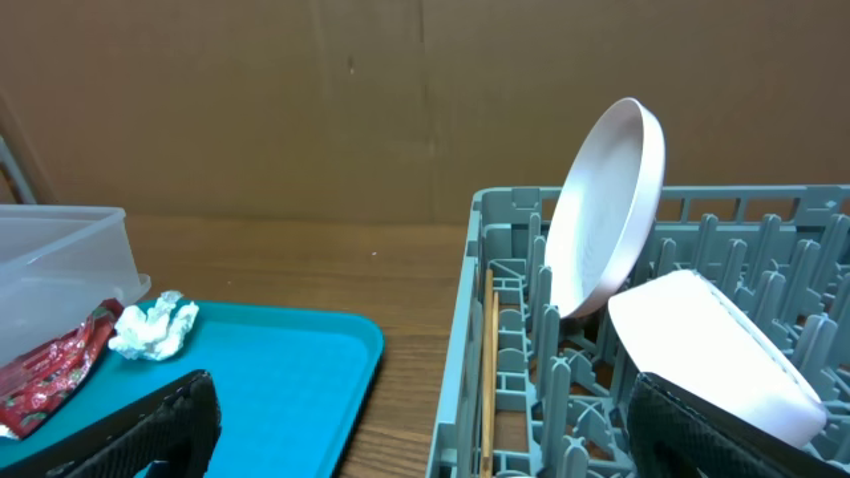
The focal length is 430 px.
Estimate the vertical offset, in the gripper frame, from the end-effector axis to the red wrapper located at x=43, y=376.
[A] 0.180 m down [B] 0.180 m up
A
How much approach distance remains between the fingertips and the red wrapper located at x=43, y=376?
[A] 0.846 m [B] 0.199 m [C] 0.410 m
B
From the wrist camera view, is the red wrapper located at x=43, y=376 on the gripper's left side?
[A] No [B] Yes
B
